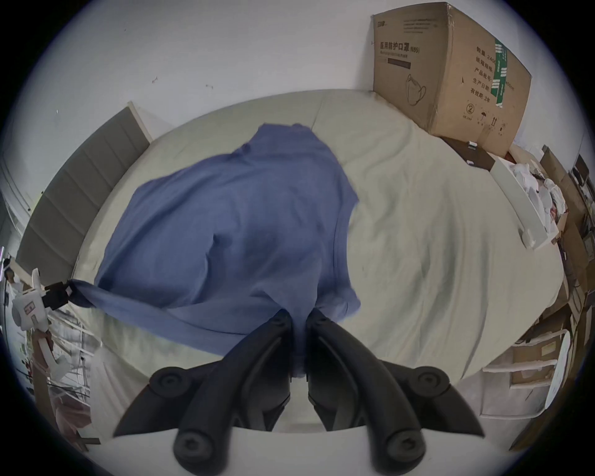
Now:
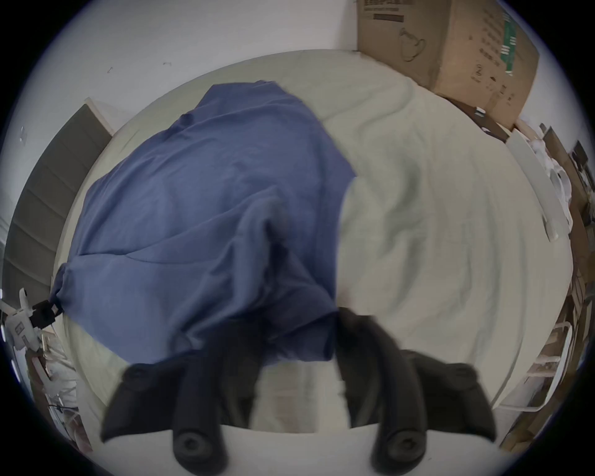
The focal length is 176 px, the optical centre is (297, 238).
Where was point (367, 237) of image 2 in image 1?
[362, 232]
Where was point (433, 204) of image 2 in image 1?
[405, 218]
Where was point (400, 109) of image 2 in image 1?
[396, 154]
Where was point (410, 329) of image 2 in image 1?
[386, 281]
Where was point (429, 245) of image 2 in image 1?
[399, 239]
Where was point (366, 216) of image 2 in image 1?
[363, 222]
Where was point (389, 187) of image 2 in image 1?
[378, 208]
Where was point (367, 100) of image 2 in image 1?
[373, 148]
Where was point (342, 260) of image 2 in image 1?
[348, 242]
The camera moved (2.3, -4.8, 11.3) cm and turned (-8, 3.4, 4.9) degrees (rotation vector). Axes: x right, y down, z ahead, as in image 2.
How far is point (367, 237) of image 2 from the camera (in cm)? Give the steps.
In image 1: (362, 232)
Lens distortion: small
Without the rotation = (362, 232) rotated by (8, -3.4, -4.9) degrees = (350, 202)
Disparity in y = 202 - 237 = -35 px
Pixels from centre = 202 - 238 = -36 px
Depth = (focal length * move down - pixels from centre * move ahead) / disparity = (176 * (-4.8) - (-36) * 11.3) / (-35) = (-844.8 - (-406.8)) / (-35) = -438 / (-35) = 12.5 cm
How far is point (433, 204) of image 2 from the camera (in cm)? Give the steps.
In image 1: (405, 218)
Lens distortion: too large to triangulate
Depth by eye ≈ 13.1 cm
